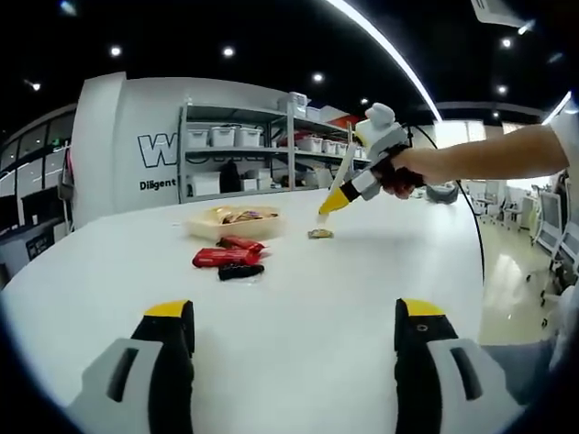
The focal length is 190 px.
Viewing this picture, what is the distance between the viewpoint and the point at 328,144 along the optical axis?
2970 millimetres

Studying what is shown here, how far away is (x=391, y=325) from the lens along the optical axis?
0.111 m

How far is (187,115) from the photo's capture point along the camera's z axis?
2.013 m

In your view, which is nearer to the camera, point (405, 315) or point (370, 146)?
point (405, 315)

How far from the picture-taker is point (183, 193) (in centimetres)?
191.5

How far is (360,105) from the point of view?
3960mm

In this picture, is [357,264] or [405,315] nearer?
[405,315]

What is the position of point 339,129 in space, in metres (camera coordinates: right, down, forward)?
(0.908, -1.611, 3.246)

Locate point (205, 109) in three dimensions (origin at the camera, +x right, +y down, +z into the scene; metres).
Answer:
(-1.050, -1.325, 1.968)

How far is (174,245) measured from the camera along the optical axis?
301mm

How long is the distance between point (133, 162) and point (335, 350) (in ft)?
9.317

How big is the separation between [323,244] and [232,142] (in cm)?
223.7

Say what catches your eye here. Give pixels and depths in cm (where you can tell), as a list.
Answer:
- black packet [240, 271]: 19.5 cm
- white table [299, 272]: 21.0 cm
- shallow container [237, 220]

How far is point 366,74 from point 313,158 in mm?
2076

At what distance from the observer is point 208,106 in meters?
1.911

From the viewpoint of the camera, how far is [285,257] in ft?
0.836

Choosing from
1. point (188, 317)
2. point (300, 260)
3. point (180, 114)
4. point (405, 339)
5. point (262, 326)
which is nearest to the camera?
point (405, 339)

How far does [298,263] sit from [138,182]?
105.96 inches
